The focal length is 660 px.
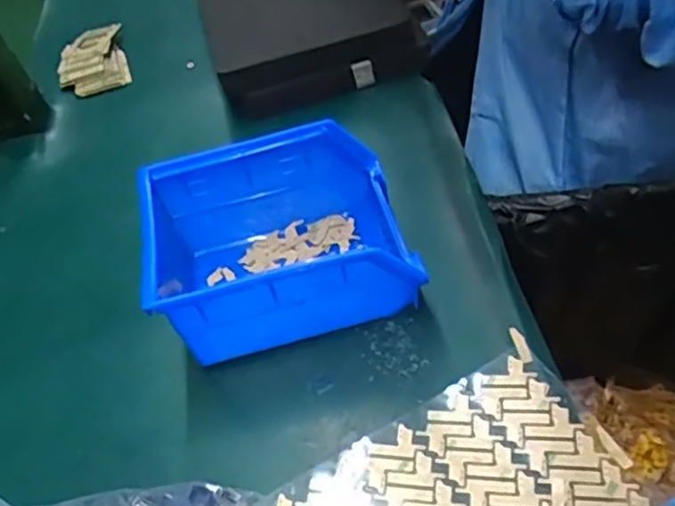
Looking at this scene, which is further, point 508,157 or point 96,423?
point 508,157

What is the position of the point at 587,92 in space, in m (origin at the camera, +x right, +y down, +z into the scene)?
(0.235, -0.151, 0.626)

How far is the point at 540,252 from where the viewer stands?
2.108 ft

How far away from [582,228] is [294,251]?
0.337 metres

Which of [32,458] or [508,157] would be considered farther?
[508,157]

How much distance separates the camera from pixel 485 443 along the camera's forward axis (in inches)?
12.55

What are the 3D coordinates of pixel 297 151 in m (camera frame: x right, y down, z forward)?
(-0.023, -0.059, 0.389)

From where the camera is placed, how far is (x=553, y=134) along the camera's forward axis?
666 millimetres

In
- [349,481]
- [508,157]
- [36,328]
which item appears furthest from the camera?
[508,157]

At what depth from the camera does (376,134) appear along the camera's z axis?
0.485 metres

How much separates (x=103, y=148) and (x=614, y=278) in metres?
0.476

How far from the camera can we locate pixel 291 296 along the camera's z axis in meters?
0.340

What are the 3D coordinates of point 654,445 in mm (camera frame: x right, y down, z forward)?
(356, 217, 747)

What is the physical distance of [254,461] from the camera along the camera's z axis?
0.335m

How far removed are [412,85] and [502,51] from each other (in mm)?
191

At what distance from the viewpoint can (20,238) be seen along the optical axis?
1.488 ft

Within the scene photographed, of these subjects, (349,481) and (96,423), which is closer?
(349,481)

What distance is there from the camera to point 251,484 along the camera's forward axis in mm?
326

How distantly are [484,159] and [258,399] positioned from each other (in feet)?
1.480

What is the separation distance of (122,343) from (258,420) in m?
0.099

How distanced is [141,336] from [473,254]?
20.2 centimetres

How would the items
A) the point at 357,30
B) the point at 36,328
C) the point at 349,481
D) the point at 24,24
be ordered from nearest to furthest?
the point at 349,481, the point at 36,328, the point at 357,30, the point at 24,24

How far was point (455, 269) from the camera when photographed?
0.394m
